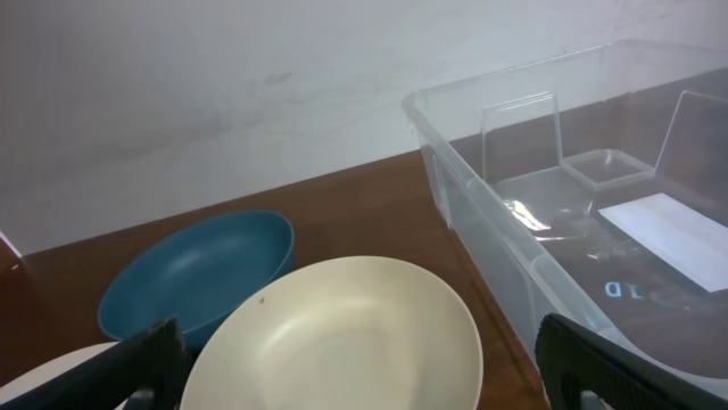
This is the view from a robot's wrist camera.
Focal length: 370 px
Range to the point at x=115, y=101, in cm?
Maybe 52.4 cm.

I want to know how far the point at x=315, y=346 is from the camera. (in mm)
Somewhere near 314 mm.

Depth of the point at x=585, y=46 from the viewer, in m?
Maybe 0.588 m.

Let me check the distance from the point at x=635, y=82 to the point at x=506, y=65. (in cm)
Roughly 20.8 cm in a straight line.

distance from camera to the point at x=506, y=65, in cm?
Somewhere near 58.4 cm.

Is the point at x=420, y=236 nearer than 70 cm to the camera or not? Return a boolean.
True

